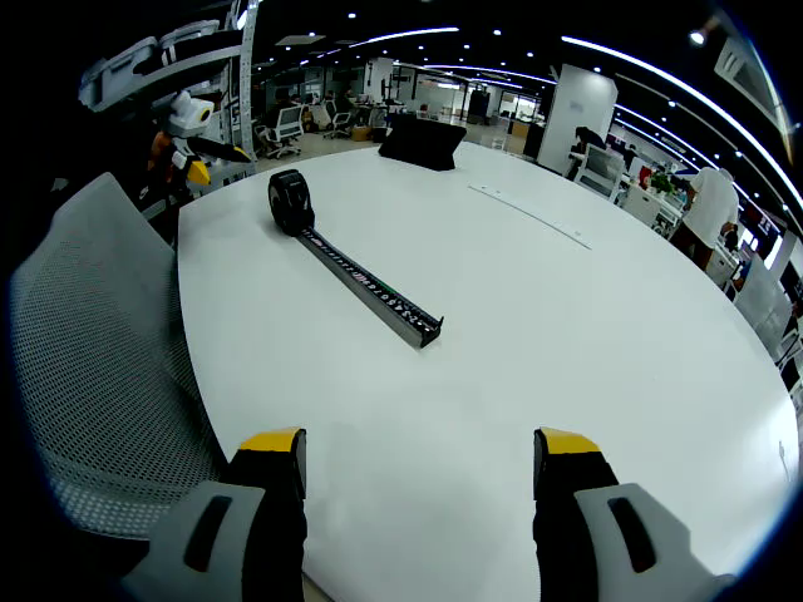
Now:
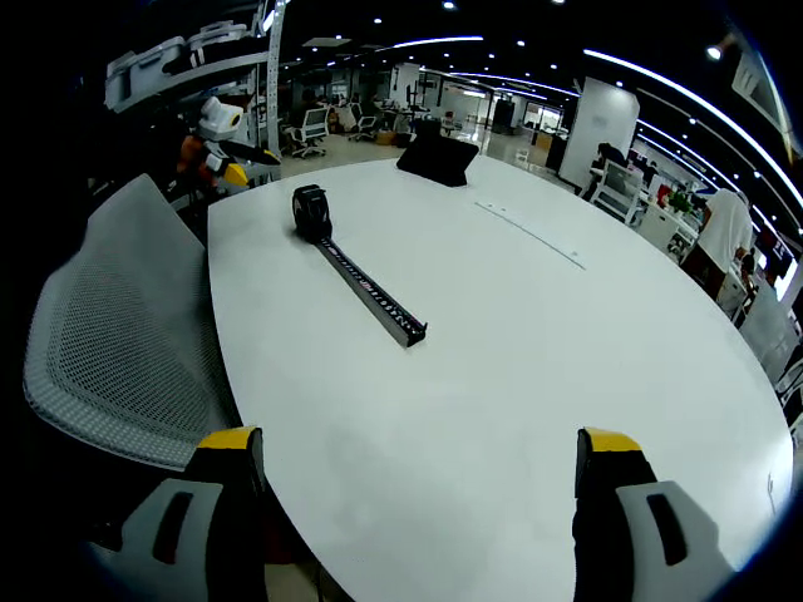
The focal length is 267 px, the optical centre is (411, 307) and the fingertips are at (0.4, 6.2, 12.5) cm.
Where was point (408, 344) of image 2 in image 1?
[421, 345]
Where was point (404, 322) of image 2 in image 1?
[414, 319]
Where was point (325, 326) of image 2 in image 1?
[315, 329]
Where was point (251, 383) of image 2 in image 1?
[230, 393]
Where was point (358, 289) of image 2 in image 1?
[350, 282]
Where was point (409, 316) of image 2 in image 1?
[419, 311]
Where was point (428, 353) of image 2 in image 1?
[444, 352]
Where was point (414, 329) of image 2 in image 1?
[428, 325]
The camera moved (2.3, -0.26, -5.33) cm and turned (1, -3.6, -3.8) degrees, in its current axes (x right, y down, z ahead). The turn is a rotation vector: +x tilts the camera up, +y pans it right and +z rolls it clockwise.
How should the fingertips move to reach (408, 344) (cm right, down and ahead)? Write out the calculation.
In image 1: (421, 345)
Lens distortion: small
With the camera's turn undone = (421, 345) rotated by (-1, 3.6, 3.8) degrees = (435, 351)
Parallax in x = 435 - 408 = 27 px
Pixels from centre = 435 - 411 = 24 px
Depth = (focal length * move right - pixels from centre * move ahead) / parallax = (267 * 2.3 - 24 * (-5.33)) / 27 = (614.1 - (-127.92)) / 27 = 742.02 / 27 = 27.5 cm
Right of the camera = (x - centre x) * depth / focal length = (408 - 411) * 27.5 / 267 = -0.3 cm
Down from the camera = (y - centre y) * depth / focal length = (344 - 307) * 27.5 / 267 = 3.8 cm
From the fingertips = (right, down, depth) - fingertips = (-0.3, 3.8, 27.5) - (0.4, 6.2, 12.5) = (-0.7, -2.4, 15.0) cm
Between the fingers? no
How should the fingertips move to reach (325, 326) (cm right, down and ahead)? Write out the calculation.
In image 1: (315, 329)
Lens distortion: small
With the camera's turn undone = (315, 329) rotated by (-1, 3.6, 3.8) degrees = (332, 327)
Parallax in x = 332 - 325 = 7 px, too small to triangulate
Depth by eye ~ 29.3 cm
Right of the camera ~ -9.8 cm
Down from the camera ~ 2.2 cm
From the fingertips = (right, down, depth) - fingertips = (-9.8, 2.2, 29.3) - (0.4, 6.2, 12.5) = (-10.2, -4.0, 16.8) cm
Between the fingers? no
